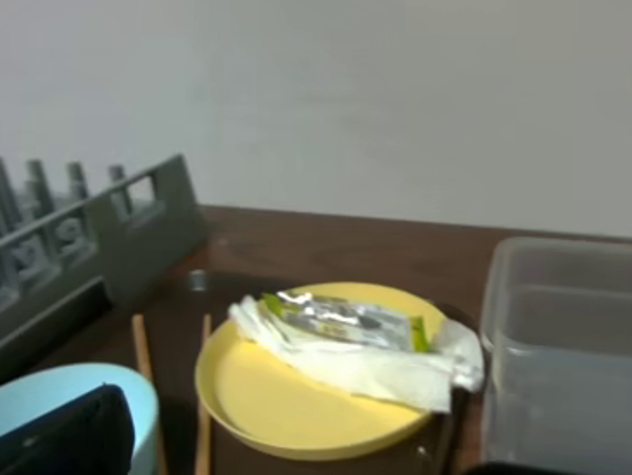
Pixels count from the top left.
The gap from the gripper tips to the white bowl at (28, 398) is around 34.5 cm.
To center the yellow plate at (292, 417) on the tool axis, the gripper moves 7.3 cm left and 19.3 cm down.
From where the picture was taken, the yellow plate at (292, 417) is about 37.0 cm away.
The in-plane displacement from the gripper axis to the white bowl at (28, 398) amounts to 23.1 cm left and 16.4 cm down.
